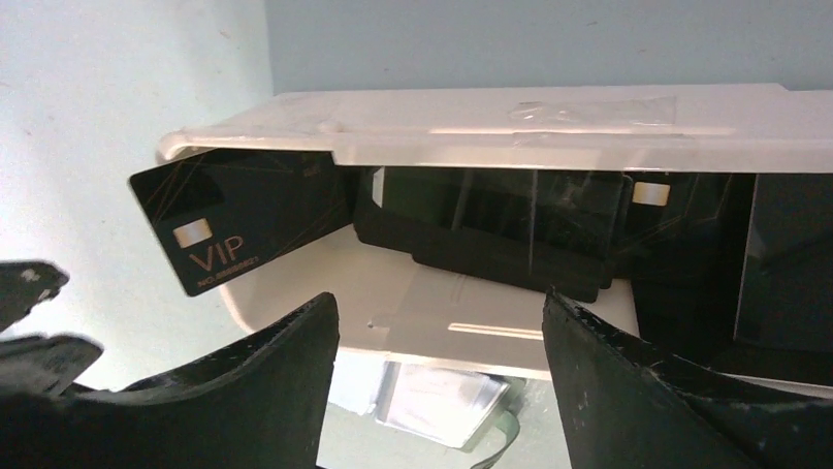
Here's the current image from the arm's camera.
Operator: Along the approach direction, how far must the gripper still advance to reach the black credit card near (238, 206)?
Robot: 4.0 cm
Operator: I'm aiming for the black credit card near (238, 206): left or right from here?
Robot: left
